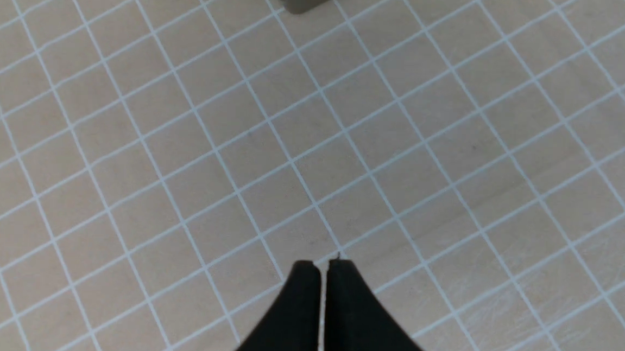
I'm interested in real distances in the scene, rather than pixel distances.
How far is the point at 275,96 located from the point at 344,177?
8.7 centimetres

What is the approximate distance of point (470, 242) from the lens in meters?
0.362

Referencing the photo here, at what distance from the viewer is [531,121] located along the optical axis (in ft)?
1.234

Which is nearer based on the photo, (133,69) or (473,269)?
(473,269)

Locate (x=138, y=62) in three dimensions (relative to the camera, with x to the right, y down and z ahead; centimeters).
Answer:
(-14.6, -9.5, 41.2)

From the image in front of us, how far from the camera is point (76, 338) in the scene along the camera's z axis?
37.0cm

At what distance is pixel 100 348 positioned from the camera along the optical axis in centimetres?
36.7

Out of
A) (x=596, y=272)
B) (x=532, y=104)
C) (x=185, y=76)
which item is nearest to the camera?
(x=596, y=272)

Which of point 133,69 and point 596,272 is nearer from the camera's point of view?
point 596,272

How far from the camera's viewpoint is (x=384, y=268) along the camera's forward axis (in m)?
0.363

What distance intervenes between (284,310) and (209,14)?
1.220 ft

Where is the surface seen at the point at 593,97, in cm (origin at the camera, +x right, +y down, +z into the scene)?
(21.4, -6.0, 37.6)

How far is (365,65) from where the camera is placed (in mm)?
396

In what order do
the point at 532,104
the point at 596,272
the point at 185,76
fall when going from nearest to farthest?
the point at 596,272, the point at 532,104, the point at 185,76

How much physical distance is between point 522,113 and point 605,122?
0.200 ft

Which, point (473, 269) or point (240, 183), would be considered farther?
point (240, 183)

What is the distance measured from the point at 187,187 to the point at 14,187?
0.465 feet

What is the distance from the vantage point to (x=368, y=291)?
0.099 m

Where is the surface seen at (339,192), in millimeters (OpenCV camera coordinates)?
(21, 13, 377)

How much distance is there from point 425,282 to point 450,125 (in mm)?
122

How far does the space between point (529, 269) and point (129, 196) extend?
30.8 centimetres

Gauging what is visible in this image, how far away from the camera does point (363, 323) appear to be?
3.36 inches

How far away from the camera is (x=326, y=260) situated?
36.8 cm
